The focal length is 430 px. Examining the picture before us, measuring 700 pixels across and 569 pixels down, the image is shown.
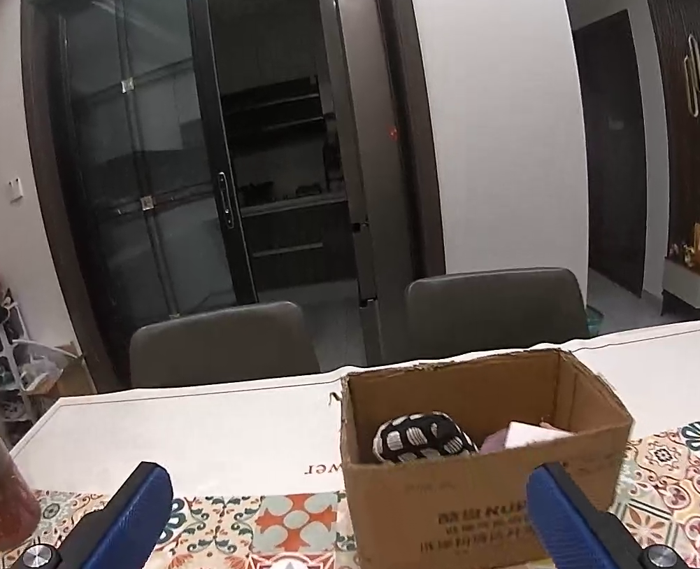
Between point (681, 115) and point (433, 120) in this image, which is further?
point (681, 115)

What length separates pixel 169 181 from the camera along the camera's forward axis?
5.084 ft

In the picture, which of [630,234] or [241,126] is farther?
[241,126]

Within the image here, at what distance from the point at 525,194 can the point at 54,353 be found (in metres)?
1.982

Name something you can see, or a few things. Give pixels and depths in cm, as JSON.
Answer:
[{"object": "open cardboard box", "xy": [484, 491], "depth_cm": 28.0}]

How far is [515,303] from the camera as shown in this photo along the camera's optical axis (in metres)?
0.785

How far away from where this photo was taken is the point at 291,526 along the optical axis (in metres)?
0.408

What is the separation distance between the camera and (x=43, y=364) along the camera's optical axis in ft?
4.840

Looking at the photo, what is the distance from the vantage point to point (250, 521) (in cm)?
41.9

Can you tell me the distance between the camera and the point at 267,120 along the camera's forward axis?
333.1 centimetres

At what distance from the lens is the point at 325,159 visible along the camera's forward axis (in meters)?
3.517

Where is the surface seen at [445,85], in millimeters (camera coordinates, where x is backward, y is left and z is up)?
(-1342, -322, 692)

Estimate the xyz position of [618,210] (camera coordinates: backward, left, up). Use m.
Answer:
(-2.955, -2.146, 0.668)

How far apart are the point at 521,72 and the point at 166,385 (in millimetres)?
1462

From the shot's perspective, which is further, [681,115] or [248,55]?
[248,55]

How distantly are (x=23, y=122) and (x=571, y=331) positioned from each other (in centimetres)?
204.4

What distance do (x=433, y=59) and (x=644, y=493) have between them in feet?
4.548

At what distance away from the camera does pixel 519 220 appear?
147.7 centimetres
